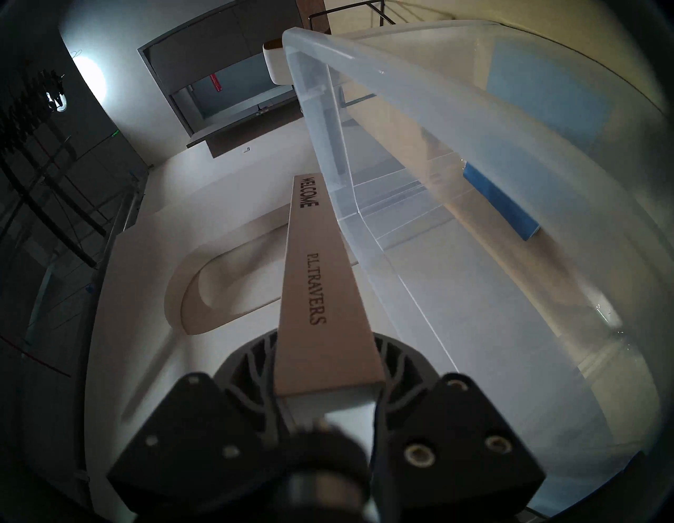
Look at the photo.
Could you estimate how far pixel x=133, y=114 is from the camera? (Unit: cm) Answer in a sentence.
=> Seen from the camera, pixel x=133, y=114 lies at a depth of 304.6 centimeters.
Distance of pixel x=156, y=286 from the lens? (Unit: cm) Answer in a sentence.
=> From the lens, pixel x=156, y=286 is about 181.7 centimeters away.
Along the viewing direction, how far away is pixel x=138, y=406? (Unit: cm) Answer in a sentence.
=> Measured from the camera, pixel x=138, y=406 is 128.4 centimeters away.
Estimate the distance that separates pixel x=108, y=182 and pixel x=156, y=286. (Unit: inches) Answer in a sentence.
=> The distance of pixel x=108, y=182 from pixel x=156, y=286 is about 183.8 inches.
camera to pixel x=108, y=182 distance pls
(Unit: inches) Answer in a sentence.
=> Measured from the camera, pixel x=108, y=182 is 180.2 inches away.
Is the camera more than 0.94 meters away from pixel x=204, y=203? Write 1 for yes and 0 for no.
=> 1
